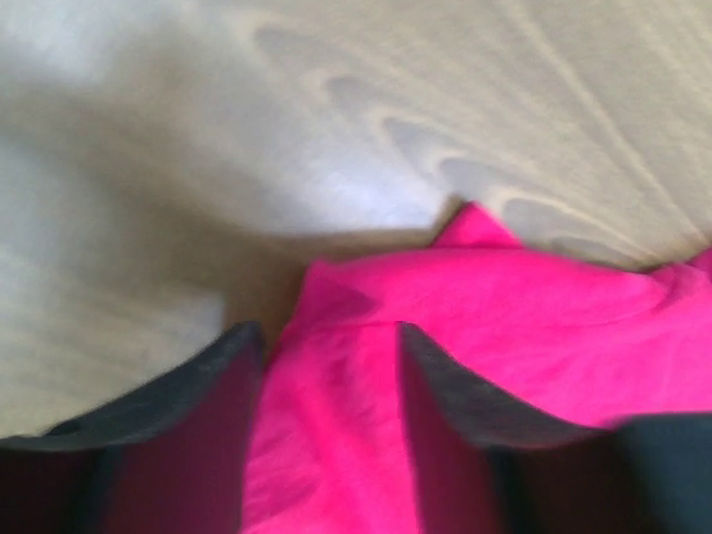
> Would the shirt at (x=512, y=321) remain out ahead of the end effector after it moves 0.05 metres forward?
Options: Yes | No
No
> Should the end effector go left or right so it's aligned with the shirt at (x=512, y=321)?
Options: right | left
right
